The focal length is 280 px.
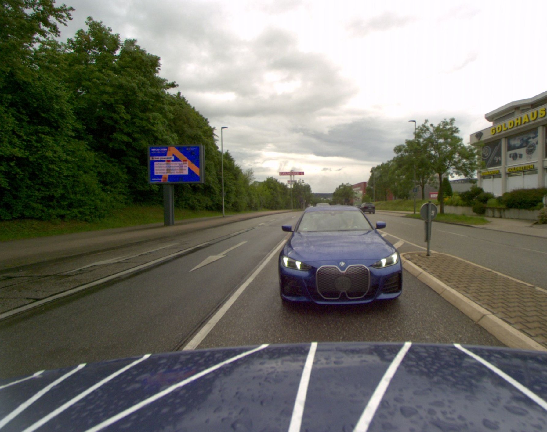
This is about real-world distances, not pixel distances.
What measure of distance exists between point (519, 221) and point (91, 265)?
81.5 ft

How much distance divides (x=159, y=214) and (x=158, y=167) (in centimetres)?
870

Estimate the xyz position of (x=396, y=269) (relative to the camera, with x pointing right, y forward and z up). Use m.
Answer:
(1.76, 3.73, -0.75)

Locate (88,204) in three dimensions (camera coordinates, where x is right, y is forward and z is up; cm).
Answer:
(-1161, 2003, 83)

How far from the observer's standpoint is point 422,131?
2258 cm

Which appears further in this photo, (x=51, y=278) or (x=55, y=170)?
(x=55, y=170)

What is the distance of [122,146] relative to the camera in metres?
25.7

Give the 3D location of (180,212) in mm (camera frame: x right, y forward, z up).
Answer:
(-9946, 33026, 444)

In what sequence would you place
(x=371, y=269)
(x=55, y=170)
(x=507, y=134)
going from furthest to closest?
(x=507, y=134) → (x=55, y=170) → (x=371, y=269)

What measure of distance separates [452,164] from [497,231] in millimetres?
10244

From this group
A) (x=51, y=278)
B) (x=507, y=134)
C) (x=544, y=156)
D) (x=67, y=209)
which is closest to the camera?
(x=51, y=278)

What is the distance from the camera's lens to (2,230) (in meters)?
15.8

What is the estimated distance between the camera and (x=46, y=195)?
58.0ft

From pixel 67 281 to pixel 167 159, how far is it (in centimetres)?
1465

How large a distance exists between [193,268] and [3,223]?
555 inches

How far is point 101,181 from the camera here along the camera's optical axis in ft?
75.1

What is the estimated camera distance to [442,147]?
1992cm

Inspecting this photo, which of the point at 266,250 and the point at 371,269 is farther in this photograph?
the point at 266,250

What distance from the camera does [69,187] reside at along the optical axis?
18.7m

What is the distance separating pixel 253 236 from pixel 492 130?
34.0m

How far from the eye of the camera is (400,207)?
4745cm

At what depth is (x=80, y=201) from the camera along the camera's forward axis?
20001 millimetres
